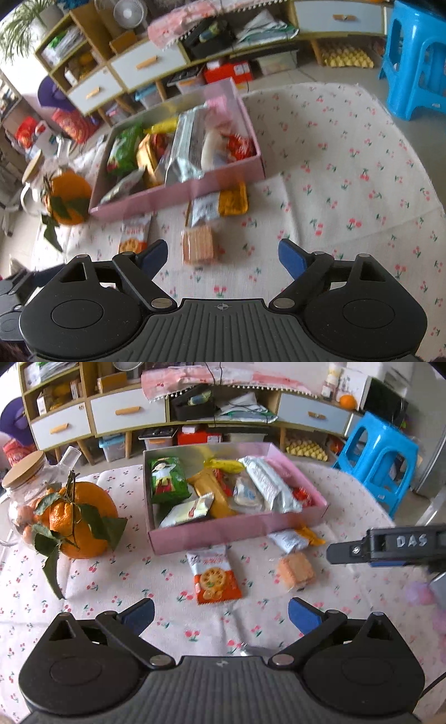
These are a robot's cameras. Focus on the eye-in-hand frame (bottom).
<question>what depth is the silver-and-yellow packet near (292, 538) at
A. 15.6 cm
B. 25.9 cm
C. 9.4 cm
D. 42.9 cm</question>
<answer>B.</answer>
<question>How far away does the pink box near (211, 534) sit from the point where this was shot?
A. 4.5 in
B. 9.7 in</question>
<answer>B.</answer>
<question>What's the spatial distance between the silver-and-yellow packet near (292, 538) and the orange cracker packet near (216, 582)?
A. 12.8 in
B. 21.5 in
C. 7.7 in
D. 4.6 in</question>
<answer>D.</answer>
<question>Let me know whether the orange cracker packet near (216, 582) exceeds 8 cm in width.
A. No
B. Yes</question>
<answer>A.</answer>
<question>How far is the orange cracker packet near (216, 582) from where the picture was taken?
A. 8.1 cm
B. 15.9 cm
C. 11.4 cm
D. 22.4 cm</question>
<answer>D.</answer>
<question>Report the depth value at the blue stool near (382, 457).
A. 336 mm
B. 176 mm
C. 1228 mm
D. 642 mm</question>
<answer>D.</answer>
